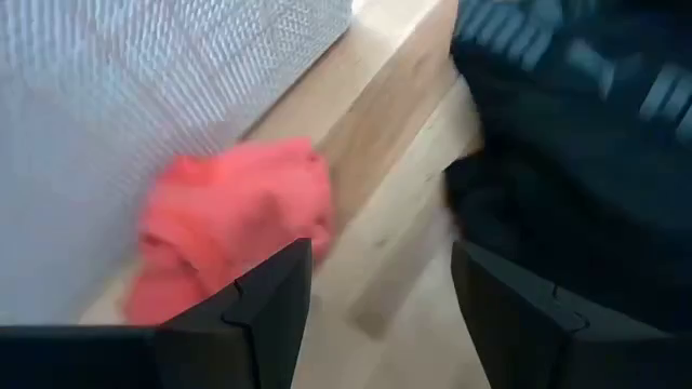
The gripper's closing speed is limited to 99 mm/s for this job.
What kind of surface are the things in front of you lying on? A light wooden surface
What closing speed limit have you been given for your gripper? The closing speed limit is 99 mm/s.
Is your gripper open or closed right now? My gripper is open.
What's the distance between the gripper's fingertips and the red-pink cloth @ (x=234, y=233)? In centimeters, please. 7.2 centimetres.
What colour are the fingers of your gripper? Black
